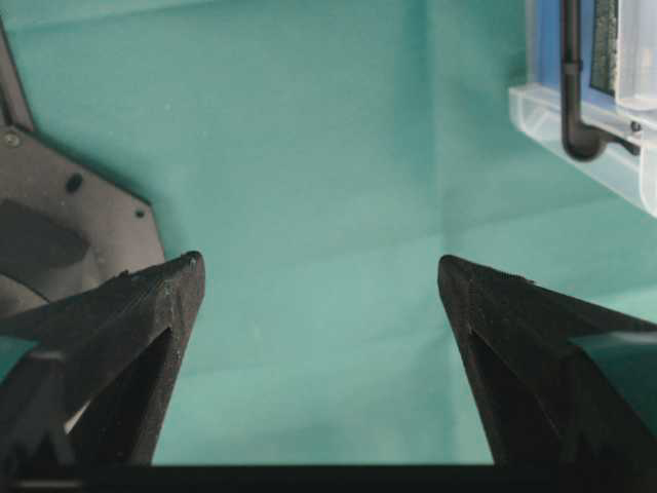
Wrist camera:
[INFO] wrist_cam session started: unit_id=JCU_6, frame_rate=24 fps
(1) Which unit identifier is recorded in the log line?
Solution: The recorded unit identifier is JCU_6.
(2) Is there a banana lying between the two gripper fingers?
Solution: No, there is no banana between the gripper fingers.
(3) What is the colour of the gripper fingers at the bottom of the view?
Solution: Black
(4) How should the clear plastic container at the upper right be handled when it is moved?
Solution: Gently, keeping it level
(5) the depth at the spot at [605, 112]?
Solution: 31.4 centimetres
